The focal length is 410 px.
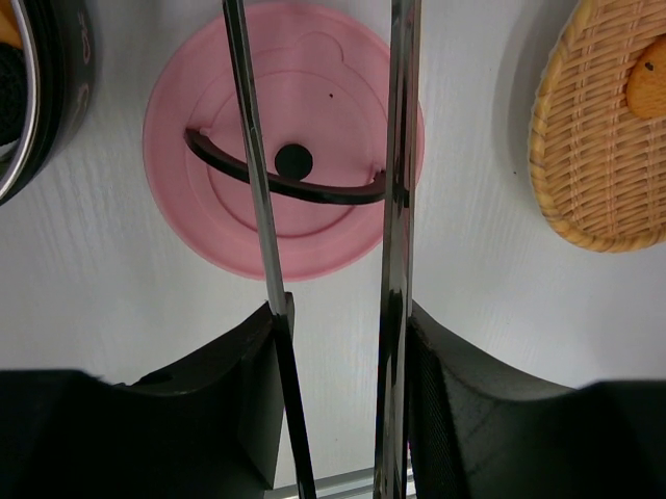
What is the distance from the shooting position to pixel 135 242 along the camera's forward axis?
0.193 meters

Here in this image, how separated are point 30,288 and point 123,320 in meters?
0.043

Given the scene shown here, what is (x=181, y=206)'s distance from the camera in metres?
0.173

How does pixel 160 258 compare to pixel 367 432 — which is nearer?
pixel 160 258

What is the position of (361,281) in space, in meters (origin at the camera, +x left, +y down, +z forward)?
(-0.013, 0.018, 0.236)

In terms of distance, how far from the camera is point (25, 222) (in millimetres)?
176

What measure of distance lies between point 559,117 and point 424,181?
0.072 meters

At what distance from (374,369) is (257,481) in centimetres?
18.7

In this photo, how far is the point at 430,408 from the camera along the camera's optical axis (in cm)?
8.8

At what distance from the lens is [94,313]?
0.205 meters

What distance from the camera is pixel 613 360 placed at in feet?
1.120

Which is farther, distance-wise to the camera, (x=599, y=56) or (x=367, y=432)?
(x=367, y=432)

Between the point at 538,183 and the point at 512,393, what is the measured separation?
17.3 centimetres

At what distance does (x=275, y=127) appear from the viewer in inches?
6.61

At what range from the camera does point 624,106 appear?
0.216m

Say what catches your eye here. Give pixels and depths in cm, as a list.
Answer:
- pink lid (279,143): 17.2 cm
- steel lunch box (36,100): 10.4 cm

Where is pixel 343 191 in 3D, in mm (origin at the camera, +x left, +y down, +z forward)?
(-2, -21, 148)

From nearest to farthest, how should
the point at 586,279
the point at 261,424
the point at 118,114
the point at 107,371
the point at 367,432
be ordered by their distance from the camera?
1. the point at 261,424
2. the point at 118,114
3. the point at 107,371
4. the point at 586,279
5. the point at 367,432
